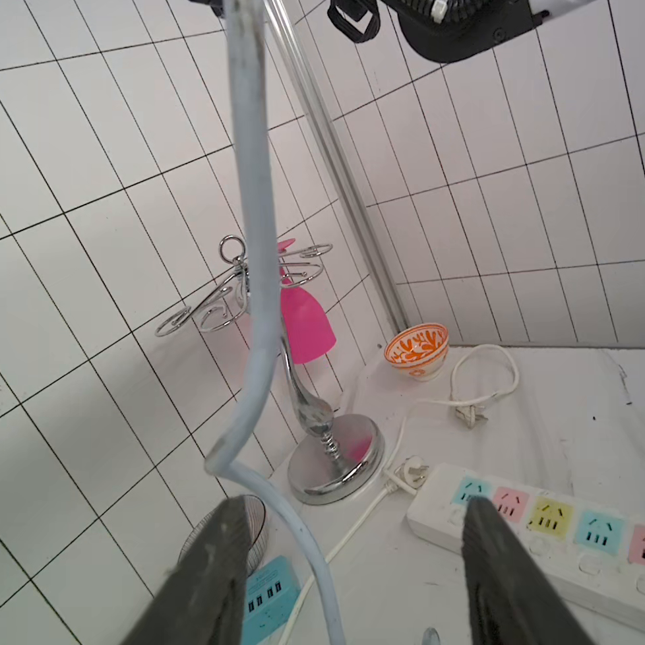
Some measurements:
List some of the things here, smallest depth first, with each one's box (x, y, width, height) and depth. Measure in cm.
1. blue plastic object: [575, 510, 51, 46]; 37.7 cm
2. orange patterned bowl: [384, 322, 64, 58]; 76.9 cm

